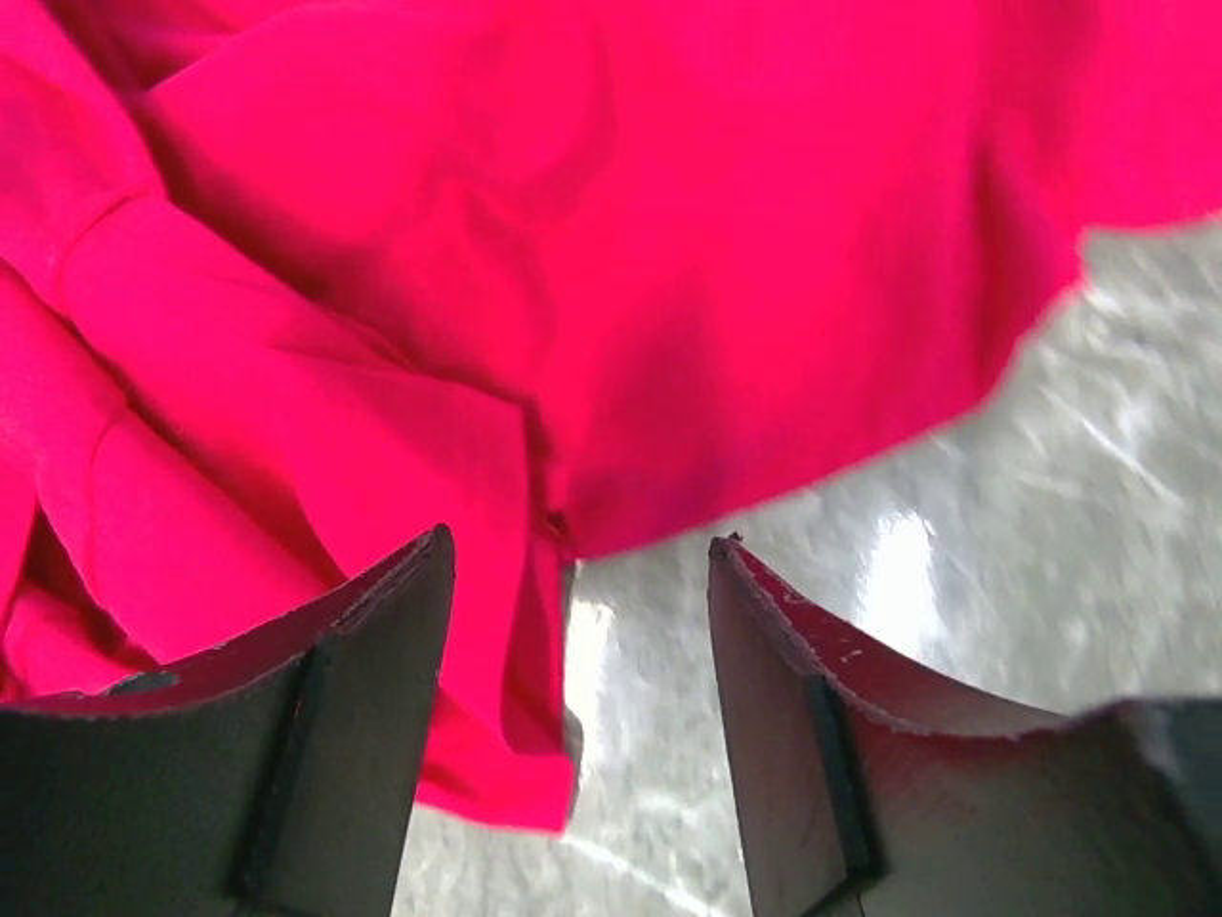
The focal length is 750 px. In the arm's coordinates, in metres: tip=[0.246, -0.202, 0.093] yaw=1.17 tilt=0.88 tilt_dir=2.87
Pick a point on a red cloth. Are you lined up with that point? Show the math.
Red cloth: at (558, 277)
Where the gripper would land, going straight down: (632, 520)
Error right in the picture ≈ -0.022 m
Error up in the picture ≈ 0.072 m
Picture right, in the arm's axes = (cos(yaw), sin(yaw)) = (cos(1.17), sin(1.17)) = (0.390, 0.921)
Picture up, in the arm's axes = (-sin(yaw), cos(yaw)) = (-0.921, 0.390)
Move = error right × picture right + error up × picture up = -0.022 × (0.390, 0.921) + 0.072 × (-0.921, 0.390) = (-0.075, 0.008) m
Target = tip + move = (0.246, -0.202) + (-0.075, 0.008) = (0.171, -0.194) m
Distance to move = √((-0.075)² + 0.008²) = 0.075 m
Lined up (within 0.02 m)? 0.075 ≥ 0.02, so no
